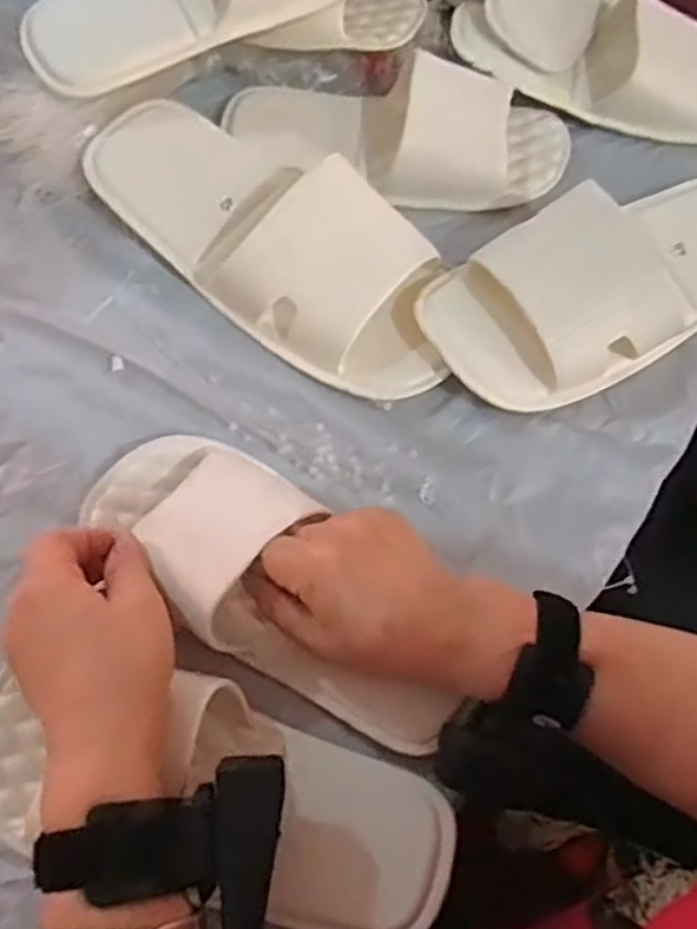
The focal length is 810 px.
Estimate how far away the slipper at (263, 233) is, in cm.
51.1
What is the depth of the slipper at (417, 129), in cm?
55.8
